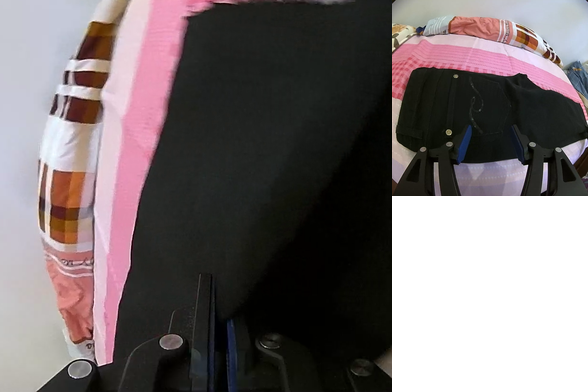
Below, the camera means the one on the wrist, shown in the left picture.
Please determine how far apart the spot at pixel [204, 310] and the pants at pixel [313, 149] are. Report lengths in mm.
69 millimetres

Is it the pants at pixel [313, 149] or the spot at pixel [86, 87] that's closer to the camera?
the pants at pixel [313, 149]

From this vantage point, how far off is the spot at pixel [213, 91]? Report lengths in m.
0.161 metres

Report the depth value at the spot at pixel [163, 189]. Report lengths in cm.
21.0 centimetres

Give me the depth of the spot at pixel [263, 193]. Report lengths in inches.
4.7 inches

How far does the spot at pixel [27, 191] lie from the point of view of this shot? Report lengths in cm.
69.4 centimetres

